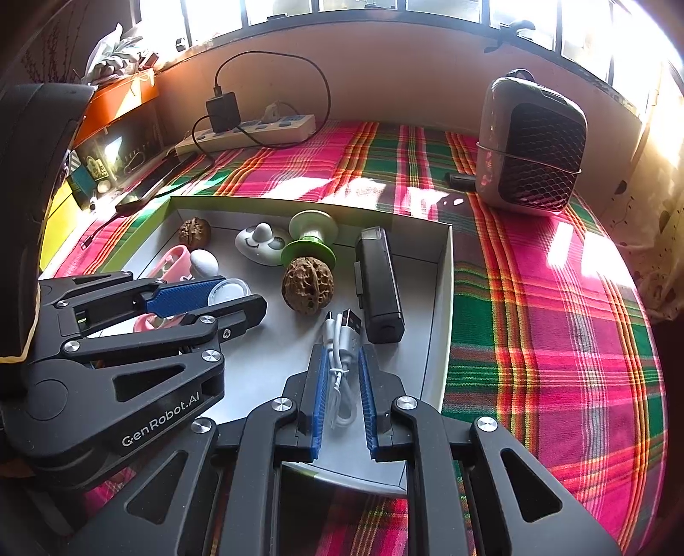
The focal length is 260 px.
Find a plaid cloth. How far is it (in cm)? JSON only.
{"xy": [554, 352], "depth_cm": 12.6}
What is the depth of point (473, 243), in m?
0.190
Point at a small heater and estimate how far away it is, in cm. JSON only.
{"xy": [533, 132], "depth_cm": 14.5}
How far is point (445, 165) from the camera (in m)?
0.281
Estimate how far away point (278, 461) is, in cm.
6.3
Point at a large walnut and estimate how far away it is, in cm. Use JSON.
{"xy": [307, 280], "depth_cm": 13.8}
